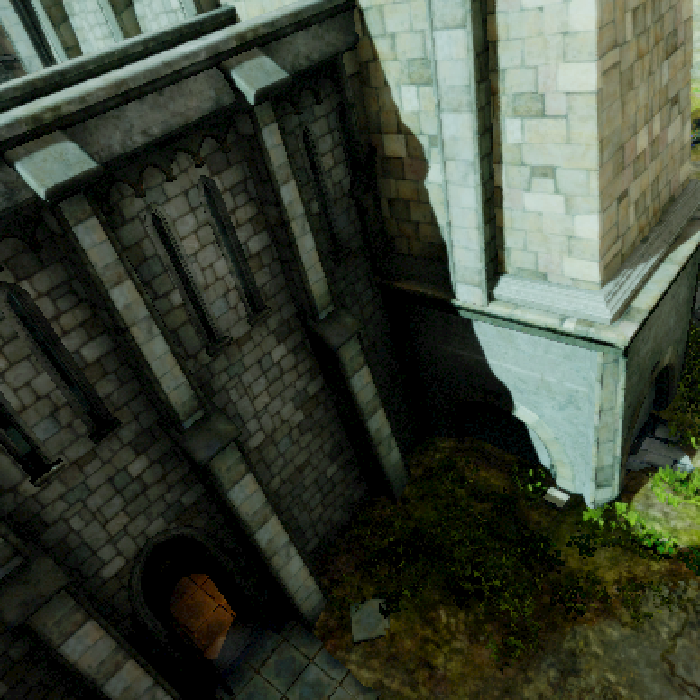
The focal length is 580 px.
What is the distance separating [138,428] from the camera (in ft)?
30.3

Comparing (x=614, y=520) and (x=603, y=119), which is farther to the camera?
(x=614, y=520)

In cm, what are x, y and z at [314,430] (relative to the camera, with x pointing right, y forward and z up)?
(-72, 1209, -171)

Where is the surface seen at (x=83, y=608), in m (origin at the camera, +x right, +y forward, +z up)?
(-3.85, 8.35, -3.78)

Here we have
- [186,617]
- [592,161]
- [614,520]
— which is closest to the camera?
[592,161]

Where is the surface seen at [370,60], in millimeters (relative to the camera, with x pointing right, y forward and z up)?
(379, 10304, 5038)

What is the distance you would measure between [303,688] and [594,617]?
18.8 feet

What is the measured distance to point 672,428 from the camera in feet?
44.4

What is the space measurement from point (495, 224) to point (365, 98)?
11.0 ft

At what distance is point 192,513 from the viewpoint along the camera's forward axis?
1027 centimetres

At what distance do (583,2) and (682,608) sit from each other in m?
10.2

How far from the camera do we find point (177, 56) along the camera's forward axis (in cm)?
789

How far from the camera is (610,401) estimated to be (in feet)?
34.1

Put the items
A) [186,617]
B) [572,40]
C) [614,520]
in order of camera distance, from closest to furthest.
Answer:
[572,40] → [614,520] → [186,617]

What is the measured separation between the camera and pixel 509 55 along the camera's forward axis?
8598 millimetres

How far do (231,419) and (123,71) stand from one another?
5666mm

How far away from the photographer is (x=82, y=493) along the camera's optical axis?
8784 mm

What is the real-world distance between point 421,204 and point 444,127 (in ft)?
6.48

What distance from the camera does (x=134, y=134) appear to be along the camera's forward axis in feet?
25.8

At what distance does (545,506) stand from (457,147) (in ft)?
25.8

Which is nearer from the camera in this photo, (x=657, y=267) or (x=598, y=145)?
(x=598, y=145)

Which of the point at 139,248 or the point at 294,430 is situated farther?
the point at 294,430

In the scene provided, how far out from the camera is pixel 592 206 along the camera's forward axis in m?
8.88
